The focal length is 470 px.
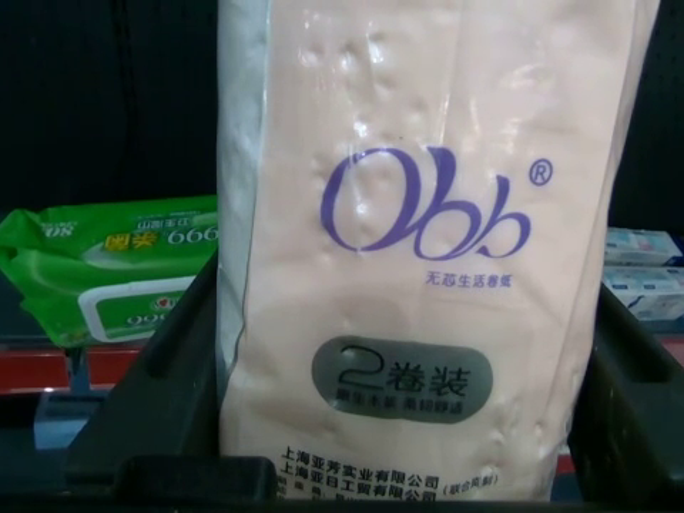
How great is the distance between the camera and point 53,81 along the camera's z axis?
1.600 ft

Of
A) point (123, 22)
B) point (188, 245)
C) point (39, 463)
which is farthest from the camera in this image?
point (39, 463)

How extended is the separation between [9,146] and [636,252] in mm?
689

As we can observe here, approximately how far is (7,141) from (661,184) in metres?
0.90

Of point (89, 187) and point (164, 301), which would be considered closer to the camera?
point (164, 301)

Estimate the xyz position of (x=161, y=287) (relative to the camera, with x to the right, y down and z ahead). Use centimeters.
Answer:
(-12.2, 2.1, 31.8)

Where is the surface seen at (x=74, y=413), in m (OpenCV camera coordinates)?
(-0.384, 0.227, 0.676)

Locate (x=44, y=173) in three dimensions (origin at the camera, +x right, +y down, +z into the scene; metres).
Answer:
(-0.311, -0.087, 0.494)

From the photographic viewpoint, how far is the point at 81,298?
311 mm

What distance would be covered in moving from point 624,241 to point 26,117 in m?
0.66

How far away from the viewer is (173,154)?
545 mm

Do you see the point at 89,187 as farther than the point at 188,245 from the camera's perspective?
Yes

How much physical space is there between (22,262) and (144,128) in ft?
0.93

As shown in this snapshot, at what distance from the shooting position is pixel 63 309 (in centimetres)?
32.1

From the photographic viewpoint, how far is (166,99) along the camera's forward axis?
51.8cm

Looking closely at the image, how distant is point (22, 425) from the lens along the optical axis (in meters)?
0.69

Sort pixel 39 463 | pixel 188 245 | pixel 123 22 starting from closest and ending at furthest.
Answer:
pixel 188 245, pixel 123 22, pixel 39 463

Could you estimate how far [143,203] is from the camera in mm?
350

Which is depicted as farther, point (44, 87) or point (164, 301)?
point (44, 87)

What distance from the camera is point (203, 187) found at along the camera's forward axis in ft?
1.74

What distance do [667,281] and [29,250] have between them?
1.872ft

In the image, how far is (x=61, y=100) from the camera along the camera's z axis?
499mm

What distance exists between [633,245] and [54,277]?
547 millimetres
